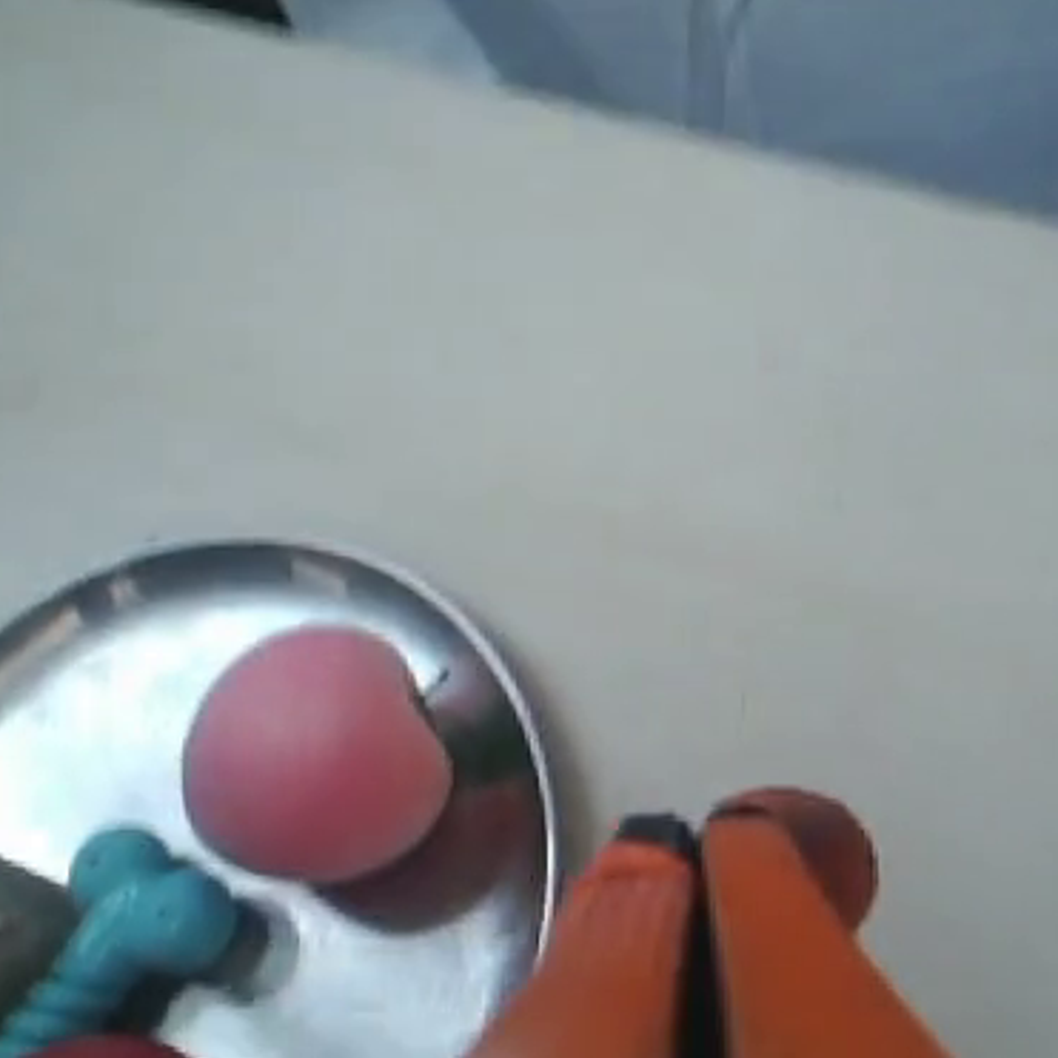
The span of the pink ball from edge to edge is 7 centimetres.
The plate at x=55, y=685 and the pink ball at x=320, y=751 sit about 15 centimetres from each other.
